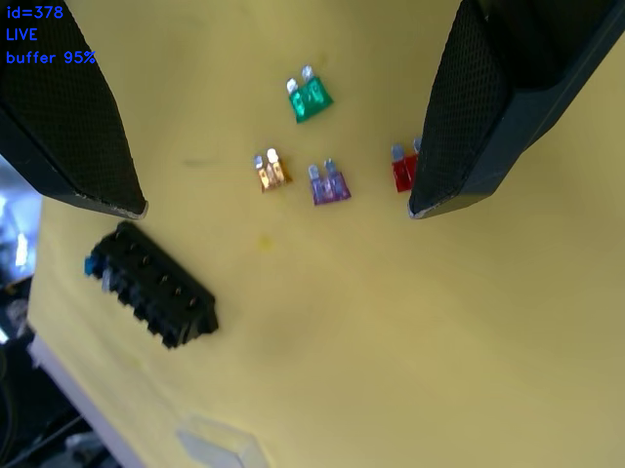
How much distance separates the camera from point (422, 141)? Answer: 3.6 in.
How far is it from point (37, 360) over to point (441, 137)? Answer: 29.7 in.
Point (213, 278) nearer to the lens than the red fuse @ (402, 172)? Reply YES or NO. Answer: NO.
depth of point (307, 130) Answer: 6.7 in.
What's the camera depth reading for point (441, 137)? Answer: 3.1 in.
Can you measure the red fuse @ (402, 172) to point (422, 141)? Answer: 2.3 in.
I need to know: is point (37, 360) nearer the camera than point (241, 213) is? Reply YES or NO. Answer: NO.
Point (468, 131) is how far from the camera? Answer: 2.6 in.
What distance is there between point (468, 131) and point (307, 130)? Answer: 4.4 in.
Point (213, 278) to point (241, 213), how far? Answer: 2.6 in.
